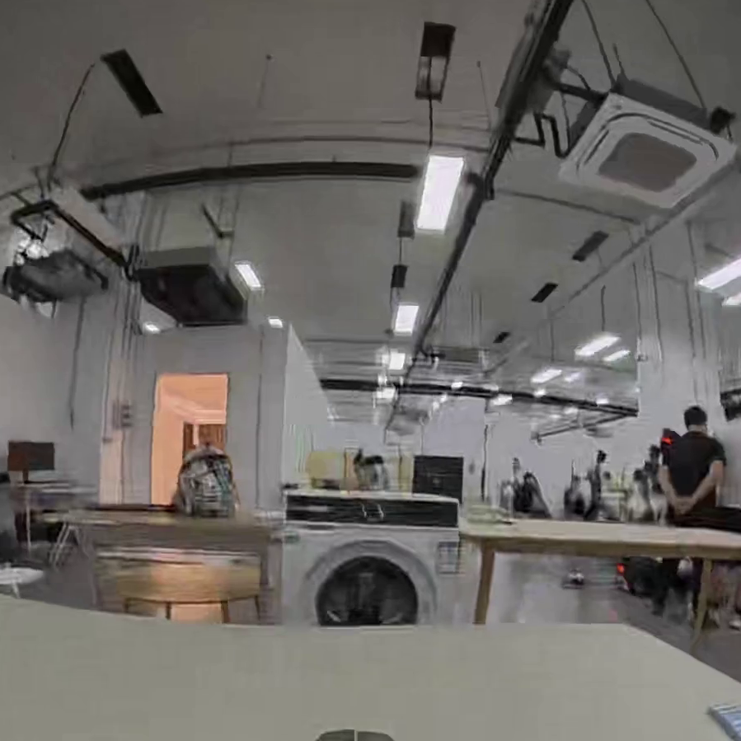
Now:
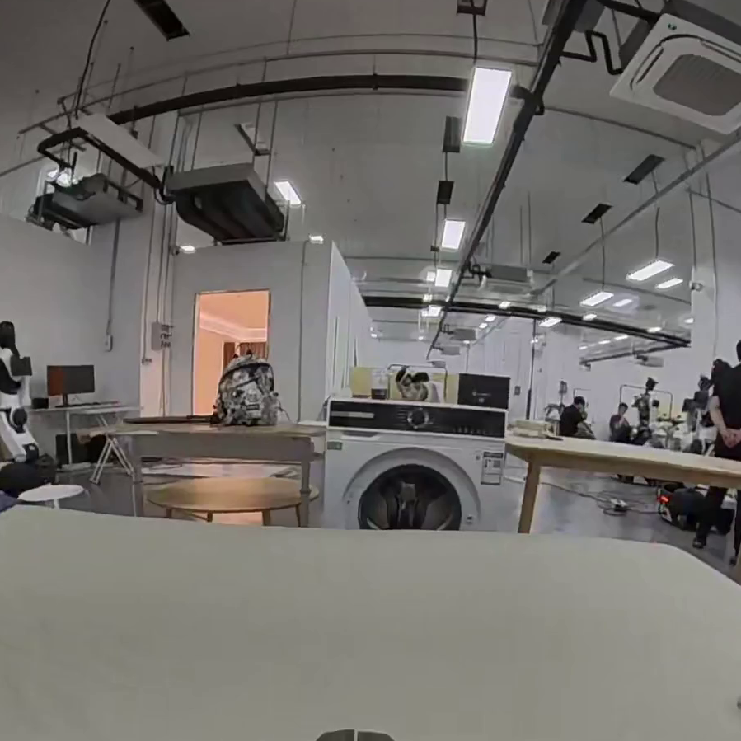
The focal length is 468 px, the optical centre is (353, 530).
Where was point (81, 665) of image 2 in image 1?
out of view
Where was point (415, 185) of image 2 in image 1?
[371, 269]
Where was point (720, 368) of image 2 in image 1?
[669, 437]
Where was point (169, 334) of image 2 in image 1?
[130, 414]
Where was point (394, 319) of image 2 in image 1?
[350, 401]
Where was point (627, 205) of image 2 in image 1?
[574, 283]
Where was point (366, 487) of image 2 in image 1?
[324, 579]
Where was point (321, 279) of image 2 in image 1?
[279, 362]
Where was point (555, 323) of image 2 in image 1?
[506, 401]
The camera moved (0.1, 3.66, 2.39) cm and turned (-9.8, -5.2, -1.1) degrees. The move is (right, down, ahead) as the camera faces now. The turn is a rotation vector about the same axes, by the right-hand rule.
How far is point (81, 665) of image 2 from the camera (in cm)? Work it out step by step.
Same point in image 1: out of view, so can't triangulate
Depth ≈ 45.9 cm
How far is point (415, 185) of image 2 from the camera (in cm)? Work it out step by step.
Same point in image 1: (371, 269)
Lens distortion: too large to triangulate
Depth ≈ 696.2 cm
